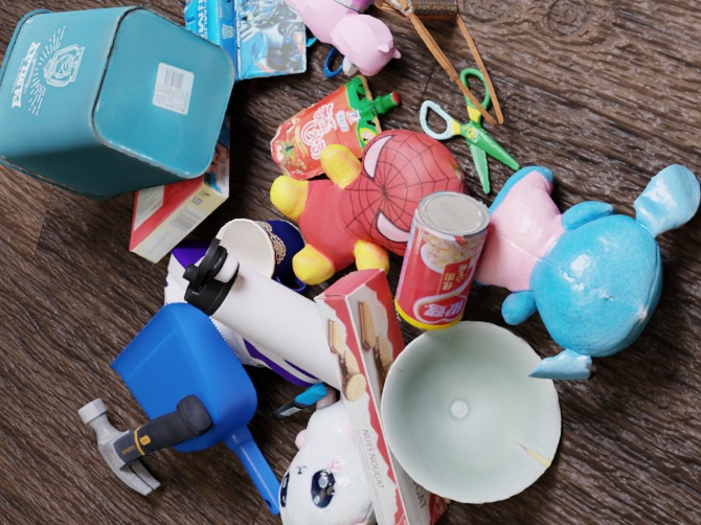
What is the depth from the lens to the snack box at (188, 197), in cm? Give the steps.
Opposite edges: (128, 246), (229, 152)
Physical size across the line of sight ≈ 16.2 cm
Size in the image = √((229 - 128)² + (246 - 152)²) = 138 px
Focal length ≈ 960 px
Distance = focal length × physical size / size in the image = 960 × 16.2 / 138 = 112.7 cm
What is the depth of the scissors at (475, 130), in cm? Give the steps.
Opposite edges: (421, 105), (490, 190)
Physical size across the line of sight ≈ 10.9 cm
Size in the image = √((490 - 421)² + (190 - 105)²) = 109 px
Distance = focal length × physical size / size in the image = 960 × 10.9 / 109 = 96.0 cm
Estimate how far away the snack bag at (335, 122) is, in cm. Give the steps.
Opposite edges: (279, 167), (397, 93)
Physical size across the line of sight ≈ 15.1 cm
Size in the image = √((397 - 279)² + (167 - 93)²) = 139 px
Distance = focal length × physical size / size in the image = 960 × 15.1 / 139 = 104.3 cm
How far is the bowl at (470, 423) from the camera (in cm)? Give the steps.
Opposite edges: (470, 320), (470, 503)
Physical size across the line of sight ≈ 17.9 cm
Size in the image = 503 - 320 = 183 px
Distance = focal length × physical size / size in the image = 960 × 17.9 / 183 = 93.9 cm
